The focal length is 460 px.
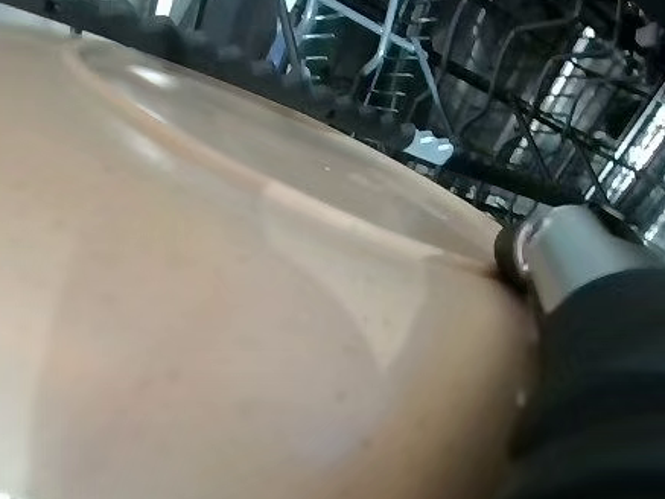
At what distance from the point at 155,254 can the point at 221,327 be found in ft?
0.048

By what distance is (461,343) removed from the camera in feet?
0.251

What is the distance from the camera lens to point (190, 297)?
0.231ft

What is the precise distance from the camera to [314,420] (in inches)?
2.62

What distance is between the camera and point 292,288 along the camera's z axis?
0.074 metres

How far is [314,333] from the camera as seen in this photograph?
0.071 metres

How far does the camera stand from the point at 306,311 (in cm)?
7.3

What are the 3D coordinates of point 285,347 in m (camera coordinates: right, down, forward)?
(-0.007, 0.015, 0.070)

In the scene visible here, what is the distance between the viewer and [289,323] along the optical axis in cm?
7.1

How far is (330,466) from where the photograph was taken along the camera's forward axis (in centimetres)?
6.5

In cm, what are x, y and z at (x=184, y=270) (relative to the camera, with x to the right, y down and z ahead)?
(-2.2, 0.3, 7.2)
